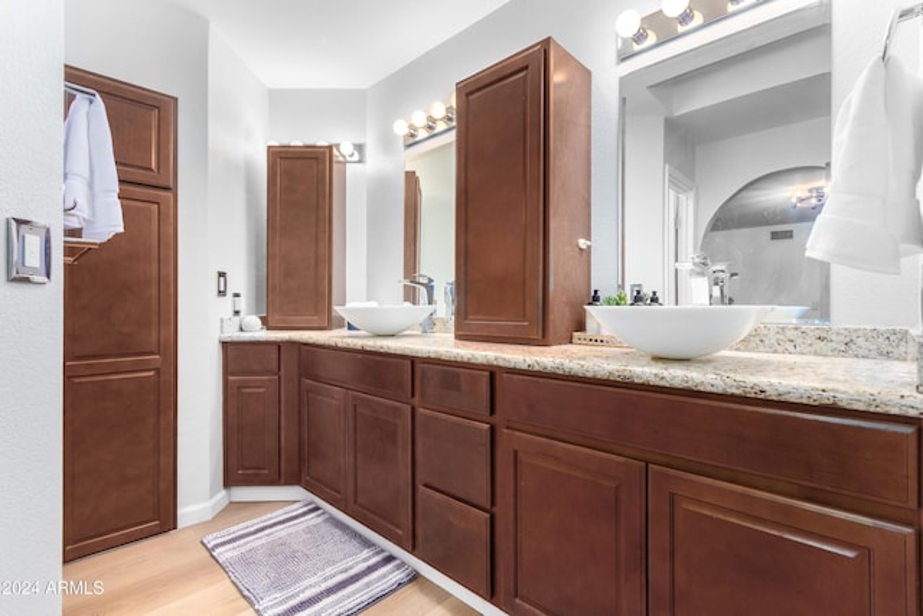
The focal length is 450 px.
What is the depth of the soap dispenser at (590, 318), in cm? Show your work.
Edge pixels: (593, 289), (595, 334)
Physical span ≈ 17.9 cm
Span in pixels = √((595 - 593)² + (334 - 289)²) = 45 px
Distance = focal length × physical span / span in pixels = 450 × 17.9 / 45 = 179.0 cm
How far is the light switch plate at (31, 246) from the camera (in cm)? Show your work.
Edge pixels: (28, 219), (29, 283)
Physical span ≈ 12.8 cm
Span in pixels = √((29 - 28)² + (283 - 219)²) = 64 px
Distance = focal length × physical span / span in pixels = 450 × 12.8 / 64 = 90.0 cm
